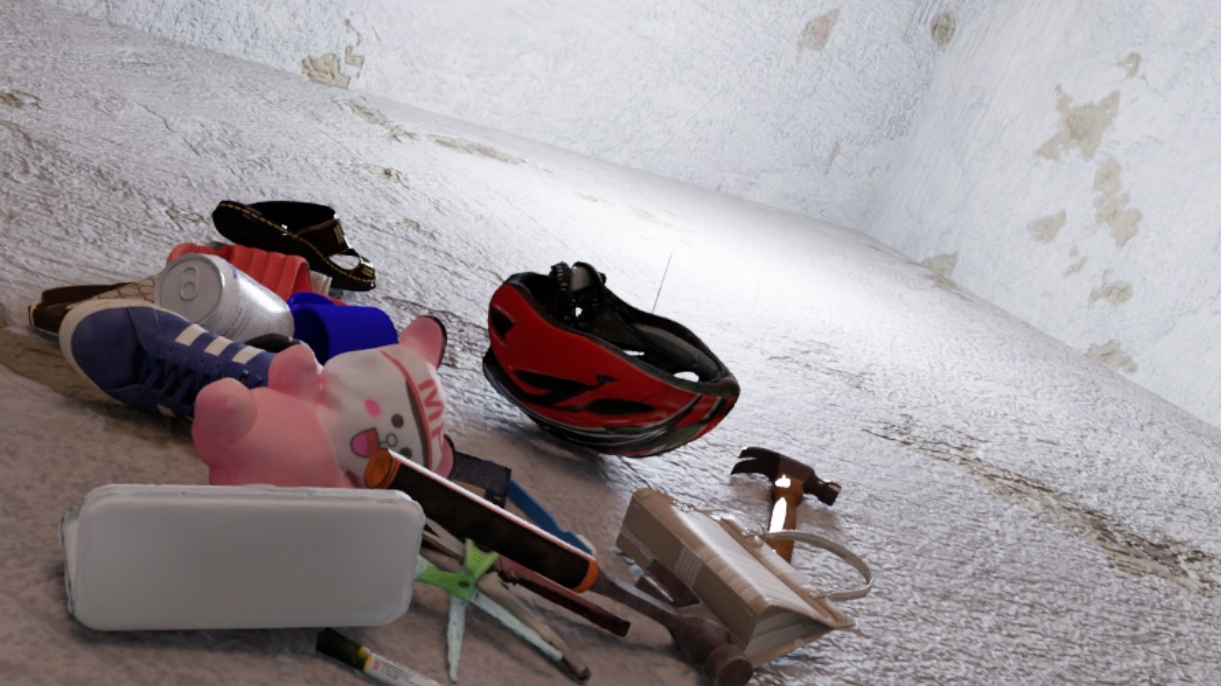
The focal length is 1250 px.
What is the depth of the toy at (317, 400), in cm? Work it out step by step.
Edges: (191, 433), (445, 397)
True size parallel to the image plane ~ 18.9 cm
Apparent size = sqrt((445 - 191)**2 + (433 - 397)**2) = 257 px
Depth = focal length * true size / apparent size = 1250 * 18.9 / 257 = 91.9 cm
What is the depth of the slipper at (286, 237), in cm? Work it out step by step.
Edges: (216, 205), (376, 276)
True size parallel to the image plane ~ 19.5 cm
Apparent size = sqrt((376 - 216)**2 + (276 - 205)**2) = 175 px
Depth = focal length * true size / apparent size = 1250 * 19.5 / 175 = 139.3 cm
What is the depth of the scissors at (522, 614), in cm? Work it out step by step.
Edges: (426, 524), (628, 626)
True size parallel to the image plane ~ 16.6 cm
Apparent size = sqrt((628 - 426)**2 + (626 - 524)**2) = 226 px
Depth = focal length * true size / apparent size = 1250 * 16.6 / 226 = 91.8 cm
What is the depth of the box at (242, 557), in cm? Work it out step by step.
Edges: (61, 548), (420, 548)
True size parallel to the image plane ~ 22.6 cm
Apparent size = 420 - 61 = 359 px
Depth = focal length * true size / apparent size = 1250 * 22.6 / 359 = 78.7 cm
